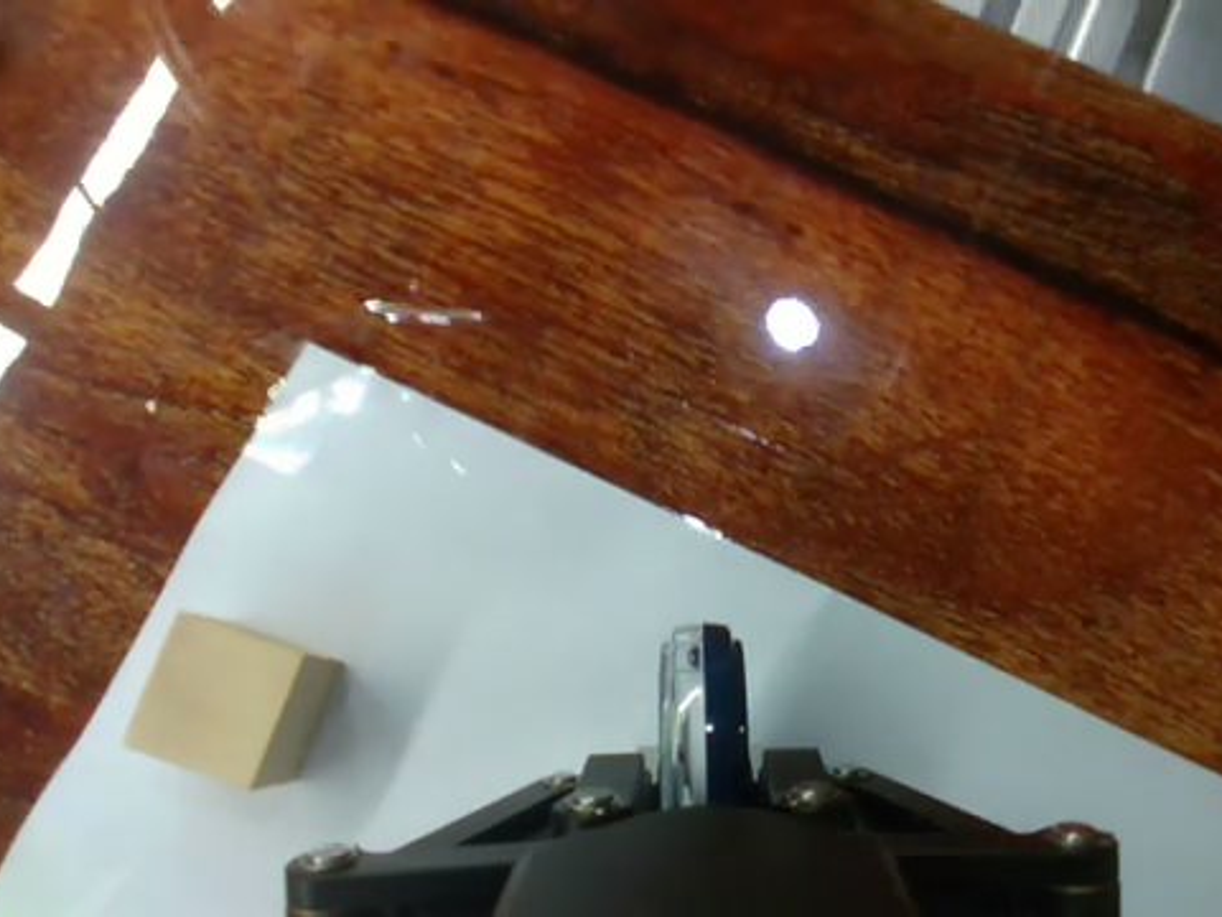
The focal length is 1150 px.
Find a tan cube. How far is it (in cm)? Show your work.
Pixel: (238, 691)
Opposite edges: (153, 675), (311, 733)
Span in pixels = sqrt((311 - 153)^2 + (733 - 675)^2) = 168 px
True span: about 3.7 cm
Depth = focal length * true span / span in pixels = 1150 * 3.7 / 168 = 25.3 cm
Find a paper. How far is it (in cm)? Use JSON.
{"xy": [406, 543], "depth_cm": 28.6}
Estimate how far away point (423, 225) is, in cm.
30.4
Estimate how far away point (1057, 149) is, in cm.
31.5
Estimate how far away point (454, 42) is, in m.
0.32
